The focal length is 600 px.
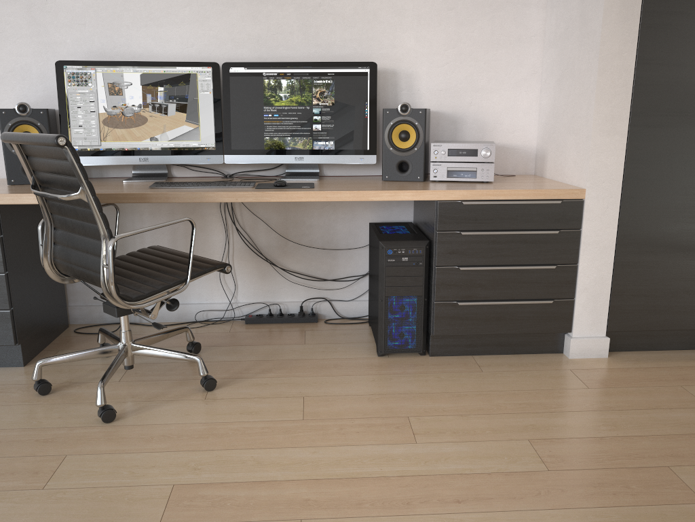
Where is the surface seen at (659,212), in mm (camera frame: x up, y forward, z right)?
(205, 2548, 1320)

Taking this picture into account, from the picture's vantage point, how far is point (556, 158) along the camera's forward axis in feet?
9.17

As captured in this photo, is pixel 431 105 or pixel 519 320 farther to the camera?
pixel 431 105

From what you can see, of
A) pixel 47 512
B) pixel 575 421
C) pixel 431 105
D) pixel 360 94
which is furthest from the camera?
pixel 431 105

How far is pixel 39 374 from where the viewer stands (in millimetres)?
2296

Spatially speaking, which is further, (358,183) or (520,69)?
(520,69)

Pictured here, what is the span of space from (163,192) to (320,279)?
3.32 ft

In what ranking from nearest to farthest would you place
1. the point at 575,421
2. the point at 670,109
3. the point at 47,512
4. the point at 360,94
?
the point at 47,512
the point at 575,421
the point at 670,109
the point at 360,94

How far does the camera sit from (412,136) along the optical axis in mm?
2739

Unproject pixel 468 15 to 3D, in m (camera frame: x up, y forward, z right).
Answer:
(1.17, 2.88, 0.58)

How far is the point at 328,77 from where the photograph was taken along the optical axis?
9.08ft

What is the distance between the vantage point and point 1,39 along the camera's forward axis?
2.78 m

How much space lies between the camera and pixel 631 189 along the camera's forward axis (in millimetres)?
2517

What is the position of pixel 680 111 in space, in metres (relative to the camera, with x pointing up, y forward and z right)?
(0.61, 2.45, 1.36)

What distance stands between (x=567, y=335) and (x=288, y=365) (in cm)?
125

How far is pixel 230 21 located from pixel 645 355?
8.01ft

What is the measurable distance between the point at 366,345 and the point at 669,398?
1259mm

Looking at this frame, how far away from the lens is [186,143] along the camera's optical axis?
9.17 feet

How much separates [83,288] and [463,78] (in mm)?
2183

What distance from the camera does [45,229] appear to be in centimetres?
231

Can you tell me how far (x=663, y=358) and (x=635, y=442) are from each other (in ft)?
2.71

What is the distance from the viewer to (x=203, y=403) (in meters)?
2.26

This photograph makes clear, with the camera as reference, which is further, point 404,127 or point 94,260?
point 404,127
